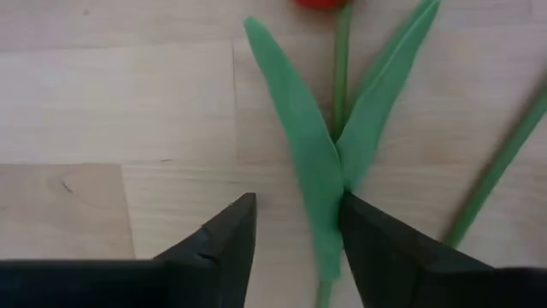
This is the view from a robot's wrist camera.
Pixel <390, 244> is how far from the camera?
2.7 inches
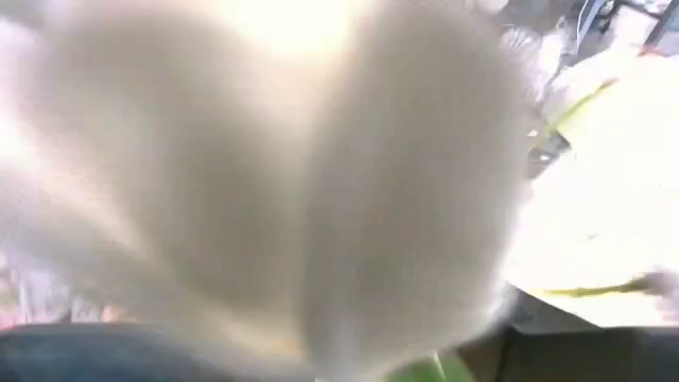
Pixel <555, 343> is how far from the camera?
1.9 inches
